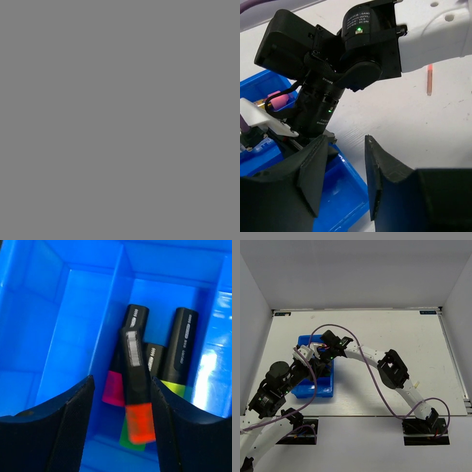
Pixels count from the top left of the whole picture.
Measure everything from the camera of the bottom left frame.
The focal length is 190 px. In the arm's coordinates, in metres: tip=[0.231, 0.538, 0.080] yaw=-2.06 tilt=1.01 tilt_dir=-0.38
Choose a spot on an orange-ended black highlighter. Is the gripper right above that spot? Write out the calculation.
Orange-ended black highlighter: pixel (136, 385)
Going straight down, the gripper lands at: (127, 380)
Offset right in the image: about 0.009 m
Offset up in the image: about -0.004 m
Image right, in the arm's axes = (cos(yaw), sin(yaw)) = (cos(-2.06), sin(-2.06)) = (-0.470, -0.883)
Image up, in the arm's axes = (-sin(yaw), cos(yaw)) = (0.883, -0.470)
Move = offset right * image right + offset up * image up = 0.009 * (-0.470, -0.883) + (-0.004) * (0.883, -0.470) = (-0.008, -0.006) m
Target = tip + move = (0.231, 0.538) + (-0.008, -0.006) = (0.223, 0.532) m
Length of the move = sqrt((-0.008)^2 + (-0.006)^2) = 0.010 m
Lined up (within 0.02 m)? 0.010 < 0.02, so yes
